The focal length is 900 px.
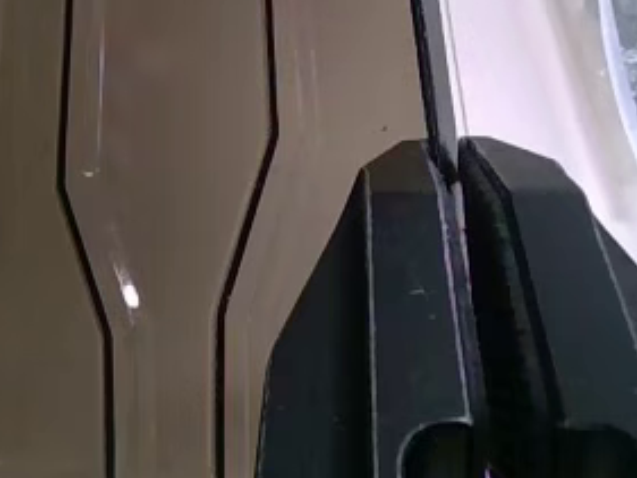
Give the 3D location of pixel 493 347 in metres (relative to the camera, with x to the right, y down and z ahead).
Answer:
(0.014, 0.008, 0.072)

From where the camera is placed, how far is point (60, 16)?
149 millimetres

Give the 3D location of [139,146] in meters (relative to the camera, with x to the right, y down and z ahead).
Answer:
(-0.028, -0.015, 0.138)

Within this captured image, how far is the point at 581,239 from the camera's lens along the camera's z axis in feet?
0.239

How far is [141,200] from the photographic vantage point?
13.7 centimetres

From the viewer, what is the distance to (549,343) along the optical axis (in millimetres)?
65

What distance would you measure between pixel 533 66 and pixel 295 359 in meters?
0.336

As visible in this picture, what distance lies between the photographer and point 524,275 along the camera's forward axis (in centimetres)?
7.0

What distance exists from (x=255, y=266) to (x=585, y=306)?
6.4cm

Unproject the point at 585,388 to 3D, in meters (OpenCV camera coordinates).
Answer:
(0.018, 0.010, 0.063)

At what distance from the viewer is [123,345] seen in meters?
0.135

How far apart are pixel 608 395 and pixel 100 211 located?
0.097 meters

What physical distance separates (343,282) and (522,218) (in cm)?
1.6

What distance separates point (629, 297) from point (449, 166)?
2.8 cm

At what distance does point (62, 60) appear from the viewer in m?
0.147

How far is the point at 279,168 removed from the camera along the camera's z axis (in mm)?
123

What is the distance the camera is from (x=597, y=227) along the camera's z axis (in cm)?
7.4
